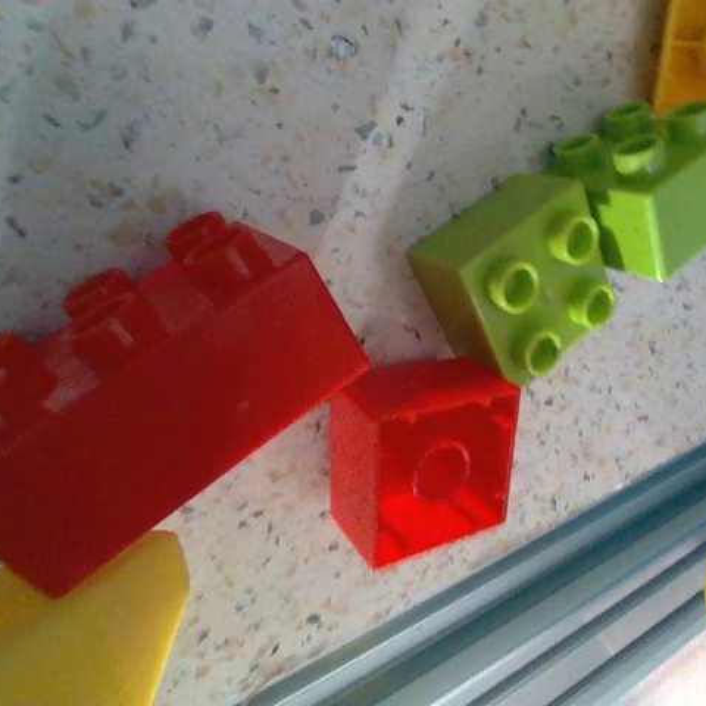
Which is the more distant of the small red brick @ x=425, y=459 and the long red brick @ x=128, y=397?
the small red brick
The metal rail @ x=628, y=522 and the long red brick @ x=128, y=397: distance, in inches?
about 7 inches
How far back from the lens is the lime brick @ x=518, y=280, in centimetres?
about 11 centimetres
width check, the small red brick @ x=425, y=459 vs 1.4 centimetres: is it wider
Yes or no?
yes
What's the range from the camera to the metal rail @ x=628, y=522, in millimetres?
about 201 millimetres
